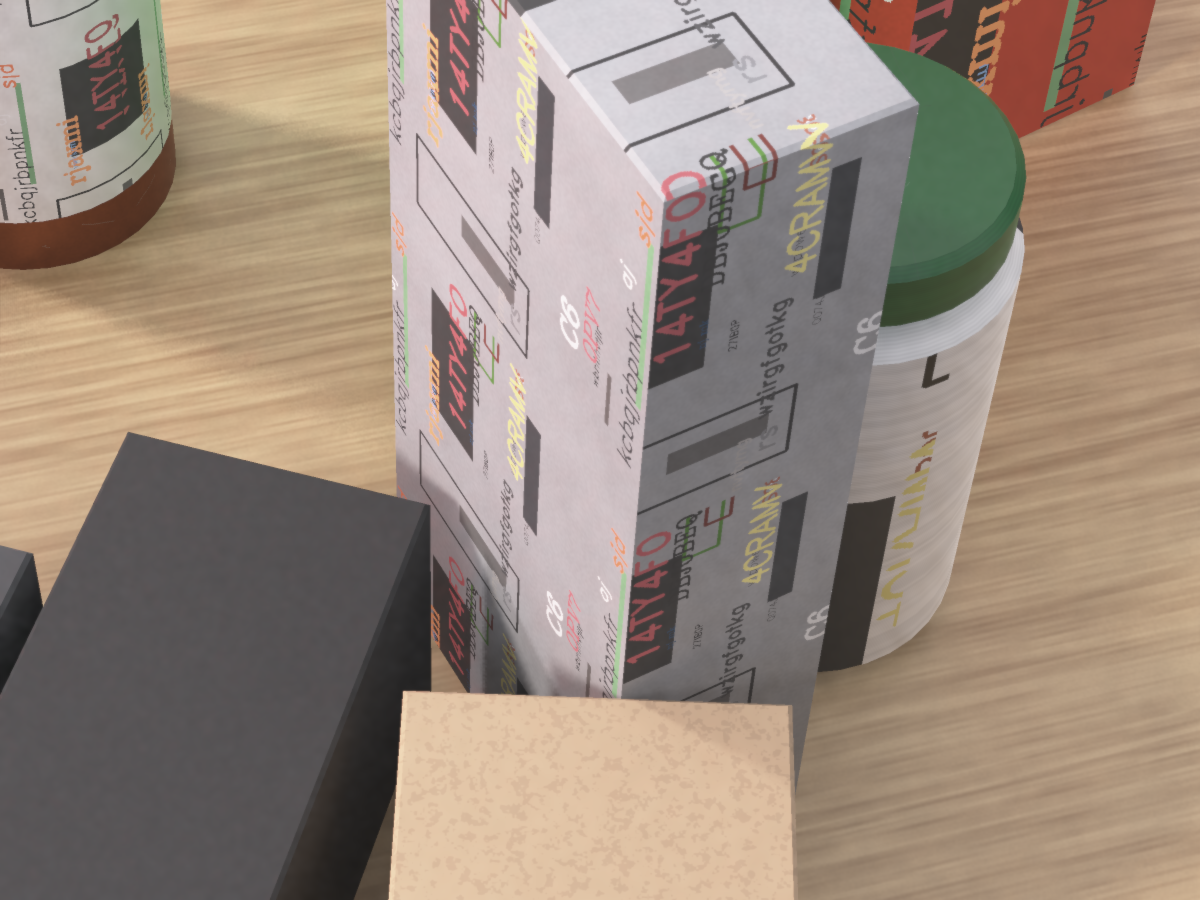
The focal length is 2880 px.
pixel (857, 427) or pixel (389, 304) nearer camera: Pixel (857, 427)
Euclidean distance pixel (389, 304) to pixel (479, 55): 20.3 centimetres
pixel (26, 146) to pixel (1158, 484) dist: 24.8 centimetres
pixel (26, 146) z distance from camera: 60.0 centimetres
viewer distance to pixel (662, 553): 45.4 centimetres
